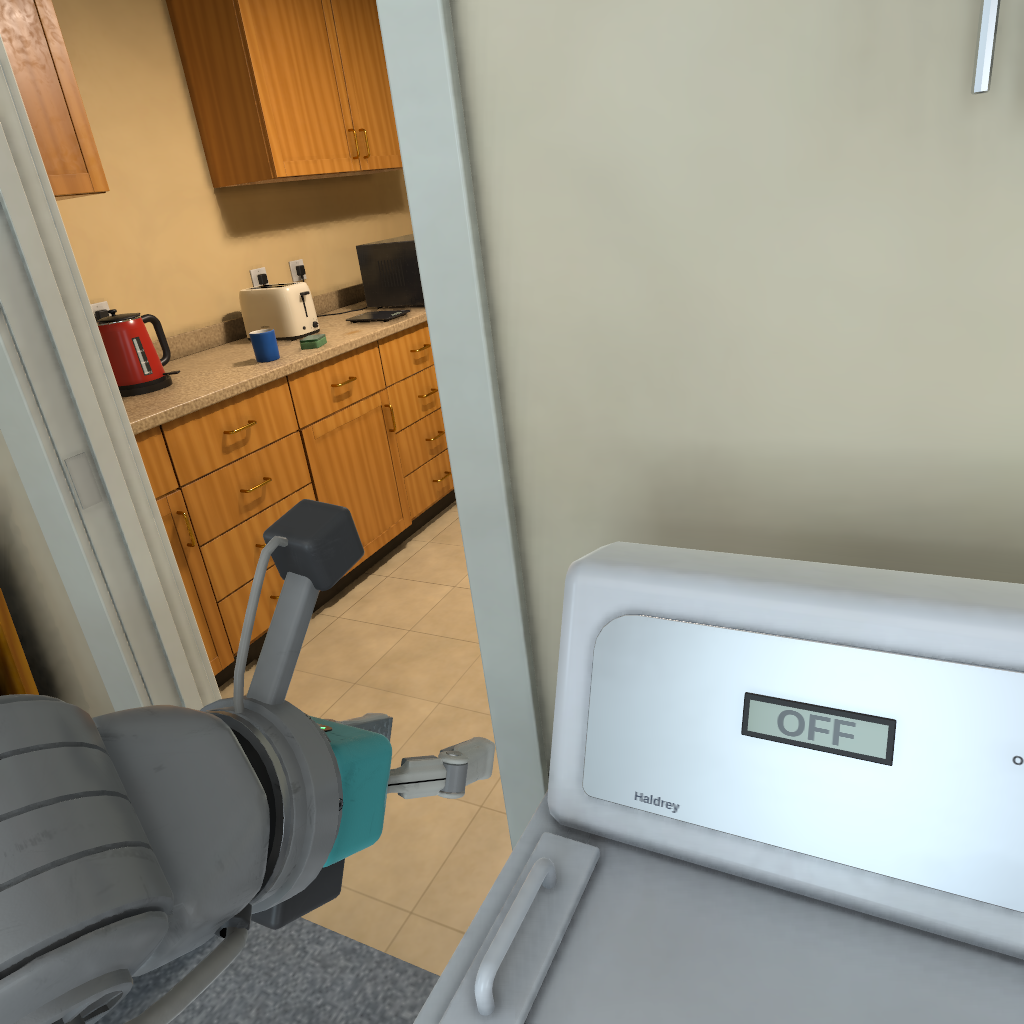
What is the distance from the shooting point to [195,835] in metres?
0.210

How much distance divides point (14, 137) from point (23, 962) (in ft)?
4.178

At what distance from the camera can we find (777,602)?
0.489 metres

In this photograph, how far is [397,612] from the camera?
2.691m

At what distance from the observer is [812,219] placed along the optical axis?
589mm

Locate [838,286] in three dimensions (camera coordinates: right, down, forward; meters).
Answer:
(0.258, -0.178, 0.600)

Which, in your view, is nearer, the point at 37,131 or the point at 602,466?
the point at 602,466

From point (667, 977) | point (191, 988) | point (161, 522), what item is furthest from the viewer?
point (161, 522)

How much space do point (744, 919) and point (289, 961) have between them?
1.334m

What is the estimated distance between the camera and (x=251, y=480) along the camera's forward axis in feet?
7.682

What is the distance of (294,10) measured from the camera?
270.7 cm

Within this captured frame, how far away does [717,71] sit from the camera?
1.892 ft

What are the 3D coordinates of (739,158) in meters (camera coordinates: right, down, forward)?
(0.178, -0.277, 0.594)

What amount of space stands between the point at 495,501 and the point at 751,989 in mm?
499

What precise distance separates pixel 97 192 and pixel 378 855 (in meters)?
1.930

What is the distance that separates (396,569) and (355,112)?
1831 mm

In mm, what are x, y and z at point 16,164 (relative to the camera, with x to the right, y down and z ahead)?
(-710, -498, 1088)

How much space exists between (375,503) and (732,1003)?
8.464ft

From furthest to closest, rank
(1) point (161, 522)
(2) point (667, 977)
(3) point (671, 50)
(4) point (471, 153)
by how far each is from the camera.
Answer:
(1) point (161, 522), (4) point (471, 153), (3) point (671, 50), (2) point (667, 977)

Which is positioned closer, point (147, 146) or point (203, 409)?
point (203, 409)

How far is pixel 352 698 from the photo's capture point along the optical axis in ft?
7.412

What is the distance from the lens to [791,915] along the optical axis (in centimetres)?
47.6

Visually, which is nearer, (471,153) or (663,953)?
(663,953)
